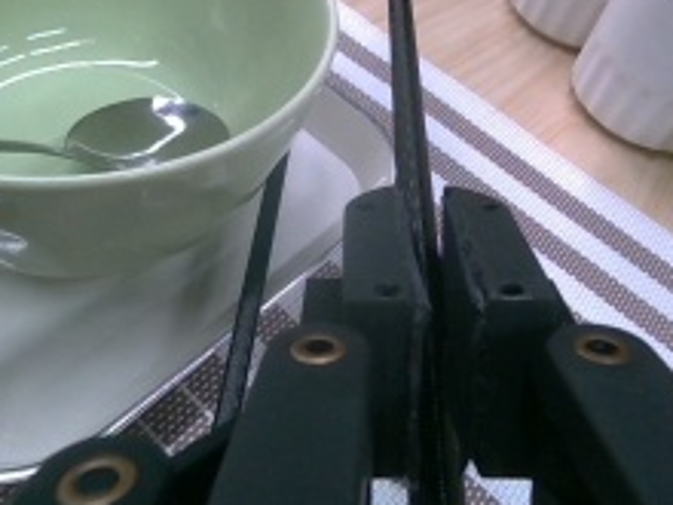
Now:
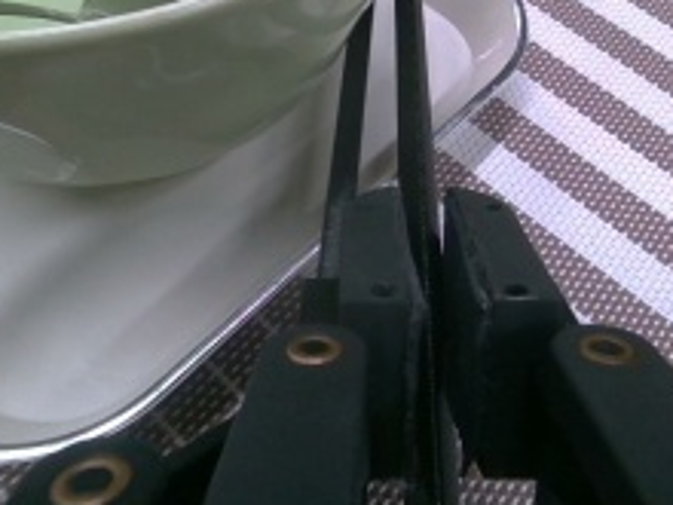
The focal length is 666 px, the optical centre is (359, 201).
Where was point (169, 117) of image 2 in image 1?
[139, 232]
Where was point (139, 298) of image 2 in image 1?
[87, 368]
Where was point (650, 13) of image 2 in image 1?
[499, 166]
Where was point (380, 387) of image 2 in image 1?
on the gripper
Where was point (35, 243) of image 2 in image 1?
[4, 320]
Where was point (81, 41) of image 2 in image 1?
[98, 184]
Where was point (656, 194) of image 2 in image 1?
hidden
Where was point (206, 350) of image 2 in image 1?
[142, 408]
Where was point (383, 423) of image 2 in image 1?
on the gripper
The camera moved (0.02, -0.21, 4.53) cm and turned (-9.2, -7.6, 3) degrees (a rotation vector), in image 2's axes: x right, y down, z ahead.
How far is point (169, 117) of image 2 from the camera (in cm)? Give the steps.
Match in image 1: (139, 232)
Lens distortion: small
Corrected for the turn = (139, 232) rotated by (9.2, 7.6, -3) degrees = (232, 134)
Shift in x = 232 − 169 = 63 px
Pixels from centre = 232 − 359 = -127 px
Depth = (focal length × move right − pixels from centre × move ahead) ÷ shift = (666 × 0.02 − (-127) × 4.53) ÷ 63 = (13.32 − (-575.31)) ÷ 63 = 588.63 ÷ 63 = 9.3 cm
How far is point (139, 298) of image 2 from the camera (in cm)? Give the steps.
Match in image 1: (87, 368)
Lens distortion: small
Corrected for the turn = (87, 368) rotated by (9.2, 7.6, -3) degrees = (197, 264)
Shift in x = 197 − 139 = 58 px
Pixels from centre = 197 − 359 = -162 px
Depth = (focal length × move right − pixels from centre × move ahead) ÷ shift = (666 × 0.02 − (-162) × 4.53) ÷ 58 = (13.32 − (-733.86)) ÷ 58 = 747.18 ÷ 58 = 12.9 cm
